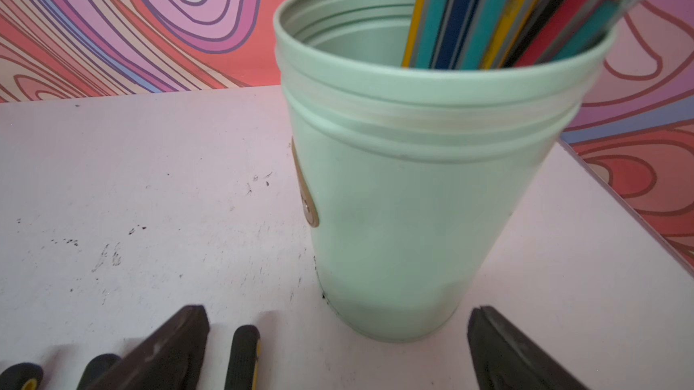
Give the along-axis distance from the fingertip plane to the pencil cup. 11 mm
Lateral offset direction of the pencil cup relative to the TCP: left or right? Right
